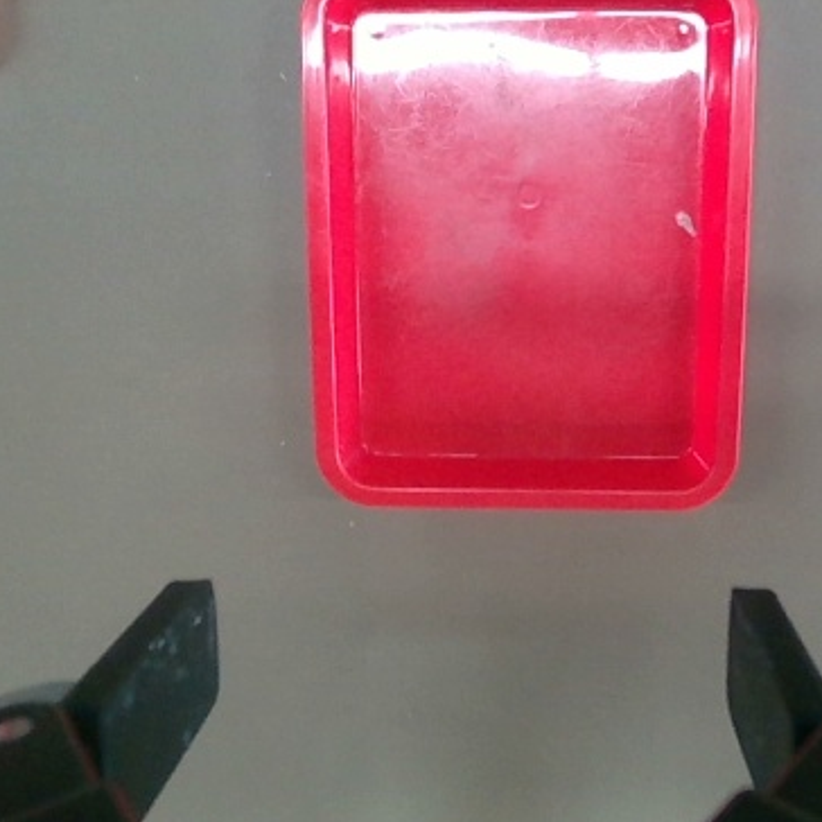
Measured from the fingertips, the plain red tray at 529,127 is 409 mm away.
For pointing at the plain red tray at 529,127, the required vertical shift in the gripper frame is up.
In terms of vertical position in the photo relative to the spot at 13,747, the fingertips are further up.
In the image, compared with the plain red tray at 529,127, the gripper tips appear lower.
